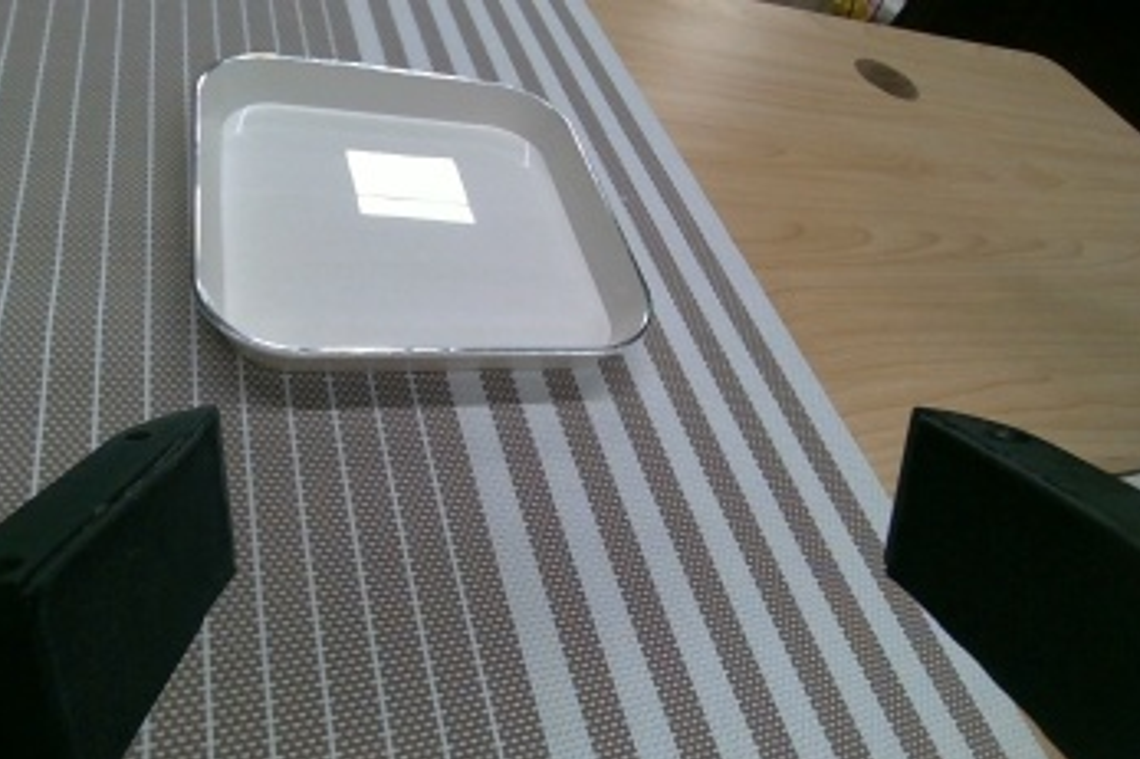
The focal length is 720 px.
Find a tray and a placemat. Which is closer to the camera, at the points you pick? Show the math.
Tray: pixel (412, 244), depth ≈ 26.1 cm
Placemat: pixel (560, 593), depth ≈ 19.6 cm
Comparison: 19.6 < 26.1
Closer to the camera: placemat
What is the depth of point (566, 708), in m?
0.178
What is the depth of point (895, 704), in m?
0.204
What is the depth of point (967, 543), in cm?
7.9
